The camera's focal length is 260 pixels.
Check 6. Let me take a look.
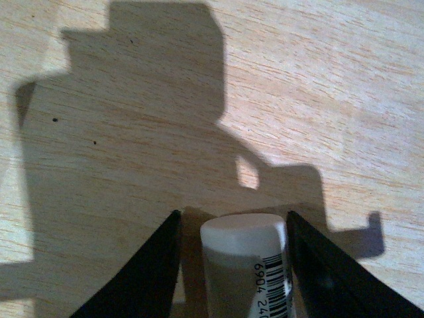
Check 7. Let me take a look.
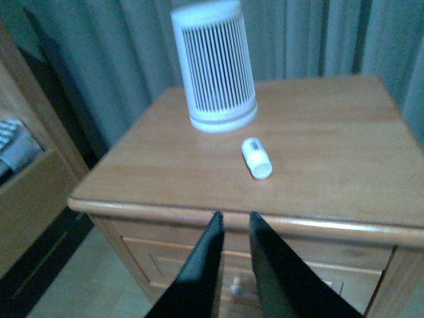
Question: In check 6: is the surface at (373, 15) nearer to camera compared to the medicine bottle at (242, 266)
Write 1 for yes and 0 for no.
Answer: 0

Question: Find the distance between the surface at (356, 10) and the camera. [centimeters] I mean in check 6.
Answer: about 11.6 centimetres

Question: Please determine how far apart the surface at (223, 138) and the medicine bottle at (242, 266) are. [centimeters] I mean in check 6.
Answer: about 4.8 centimetres

